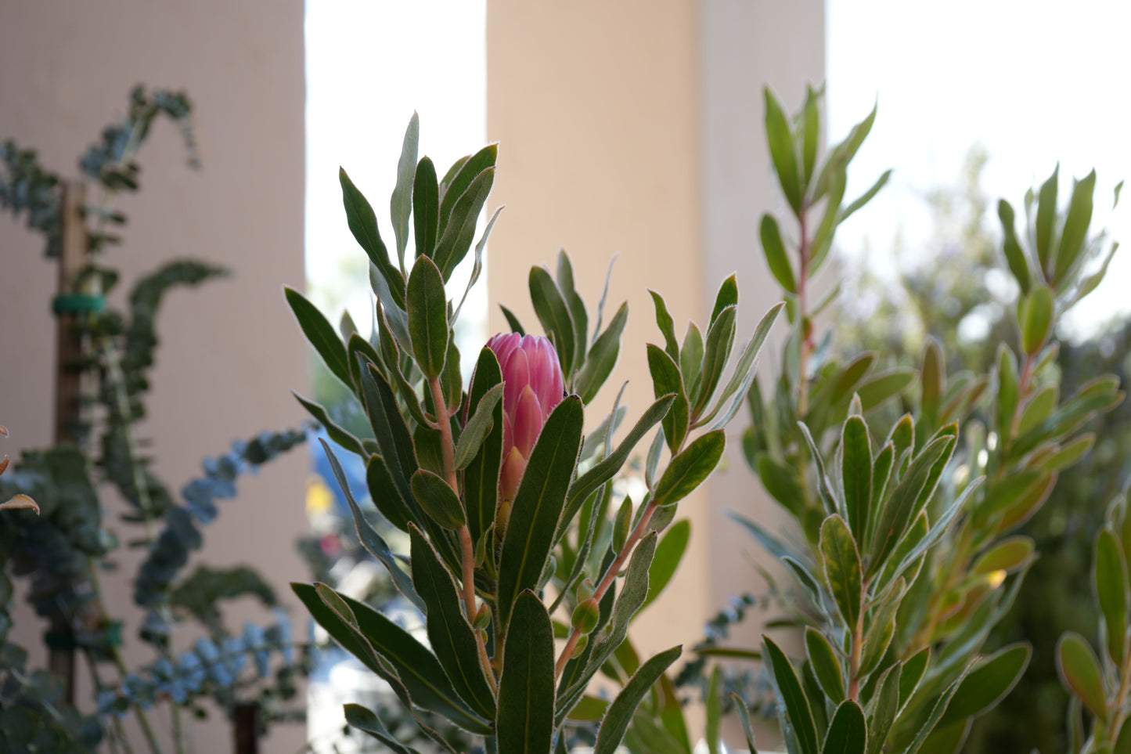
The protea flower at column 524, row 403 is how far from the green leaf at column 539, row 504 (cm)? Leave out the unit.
6.4

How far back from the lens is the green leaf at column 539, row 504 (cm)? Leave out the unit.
55.4

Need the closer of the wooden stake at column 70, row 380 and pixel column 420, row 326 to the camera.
pixel column 420, row 326

